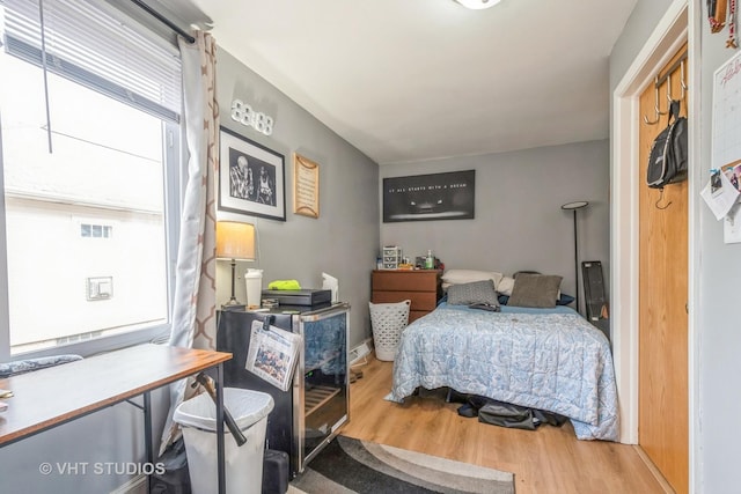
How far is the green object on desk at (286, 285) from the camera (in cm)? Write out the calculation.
Edge pixels: (268, 285), (300, 285)
True span: about 20.9 cm
Span in the image = 300 - 268 = 32 px
Focal length: about 320 px
Distance = focal length * true span / span in the image = 320 * 20.9 / 32 = 209.0 cm
